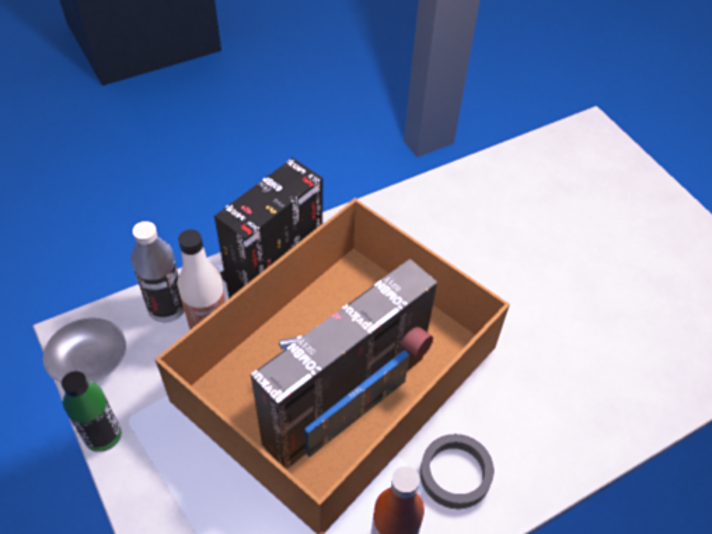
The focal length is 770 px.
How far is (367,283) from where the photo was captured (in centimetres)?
126.5

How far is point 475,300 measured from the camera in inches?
45.35

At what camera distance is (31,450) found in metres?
1.74

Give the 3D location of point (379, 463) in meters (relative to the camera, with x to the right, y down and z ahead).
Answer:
(0.031, 0.264, 1.029)

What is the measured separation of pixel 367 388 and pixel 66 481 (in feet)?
3.14

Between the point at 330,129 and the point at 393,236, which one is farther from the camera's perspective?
the point at 330,129

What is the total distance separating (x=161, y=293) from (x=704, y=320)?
0.86 meters

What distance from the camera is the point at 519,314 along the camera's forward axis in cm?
124.1

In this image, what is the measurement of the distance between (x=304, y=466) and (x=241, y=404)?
0.13 m

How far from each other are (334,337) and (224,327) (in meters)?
0.23

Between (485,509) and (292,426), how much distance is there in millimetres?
294

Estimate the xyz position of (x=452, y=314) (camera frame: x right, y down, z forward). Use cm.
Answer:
(15.3, 7.6, 122.1)

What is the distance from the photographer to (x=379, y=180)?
90.00 inches

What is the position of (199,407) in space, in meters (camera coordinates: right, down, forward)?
(-0.206, 0.185, 1.025)

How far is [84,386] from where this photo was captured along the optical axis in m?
0.97

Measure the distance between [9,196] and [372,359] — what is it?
1561mm

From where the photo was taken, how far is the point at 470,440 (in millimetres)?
1075

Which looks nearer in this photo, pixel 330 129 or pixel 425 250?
pixel 425 250

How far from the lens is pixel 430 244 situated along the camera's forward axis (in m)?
1.33

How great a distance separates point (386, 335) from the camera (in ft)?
3.32
